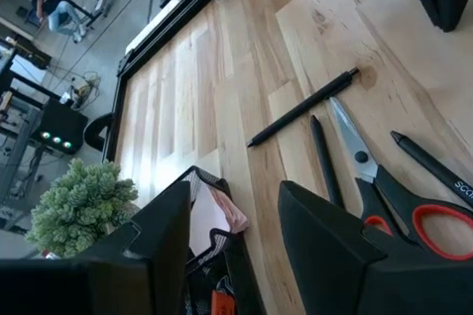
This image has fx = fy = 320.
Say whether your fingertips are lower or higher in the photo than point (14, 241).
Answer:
higher
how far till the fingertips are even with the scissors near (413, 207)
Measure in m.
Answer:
0.11 m
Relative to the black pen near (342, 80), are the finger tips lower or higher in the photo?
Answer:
lower
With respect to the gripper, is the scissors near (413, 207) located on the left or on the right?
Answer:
right
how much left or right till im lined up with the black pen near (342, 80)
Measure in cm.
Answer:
right: 12 cm
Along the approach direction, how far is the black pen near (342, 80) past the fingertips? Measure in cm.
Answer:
23 cm
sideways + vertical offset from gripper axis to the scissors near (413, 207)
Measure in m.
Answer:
right: 0.14 m, then down: 0.07 m
